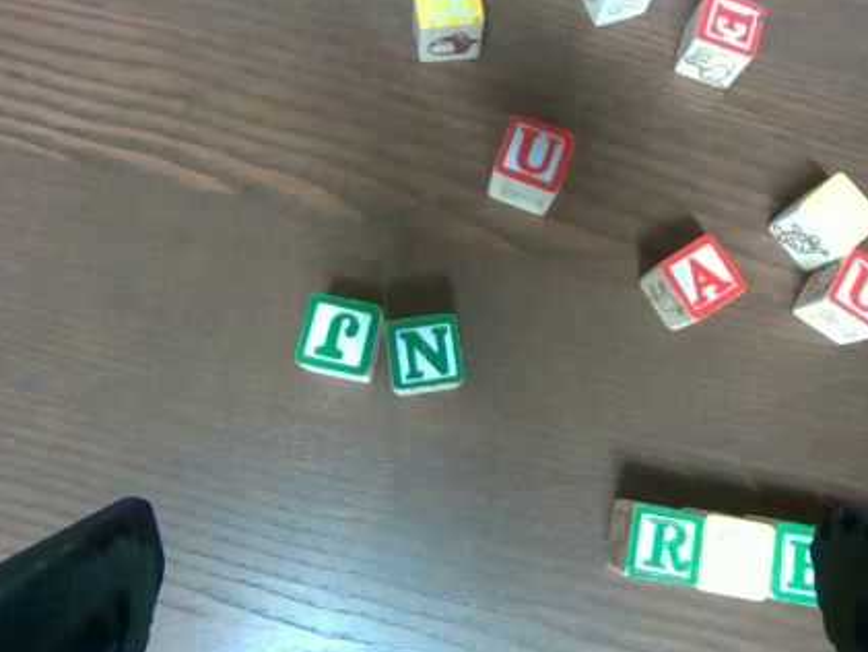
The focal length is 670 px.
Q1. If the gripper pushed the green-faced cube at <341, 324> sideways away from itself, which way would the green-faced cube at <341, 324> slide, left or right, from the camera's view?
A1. Left

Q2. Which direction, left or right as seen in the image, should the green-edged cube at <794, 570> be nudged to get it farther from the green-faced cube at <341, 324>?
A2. Right

